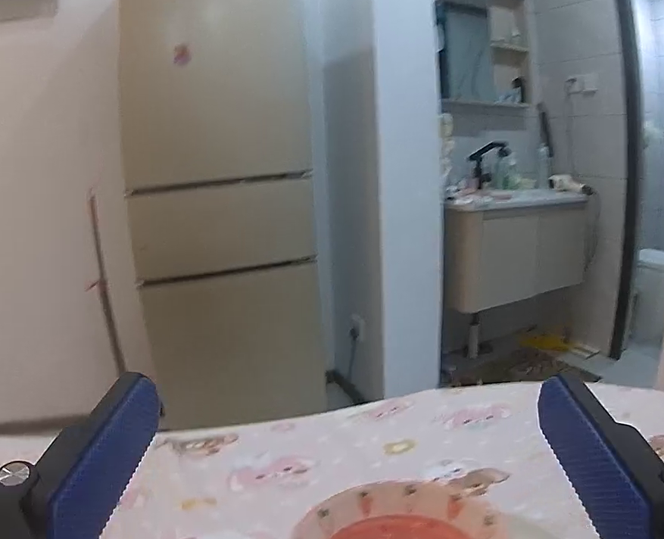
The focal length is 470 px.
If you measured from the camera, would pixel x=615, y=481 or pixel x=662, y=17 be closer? pixel x=615, y=481
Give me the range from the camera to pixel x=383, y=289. 155 cm
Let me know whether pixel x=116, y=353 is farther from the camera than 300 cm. no
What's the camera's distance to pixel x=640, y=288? 212 cm
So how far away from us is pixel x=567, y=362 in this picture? 204 cm
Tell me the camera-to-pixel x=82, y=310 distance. 157 cm
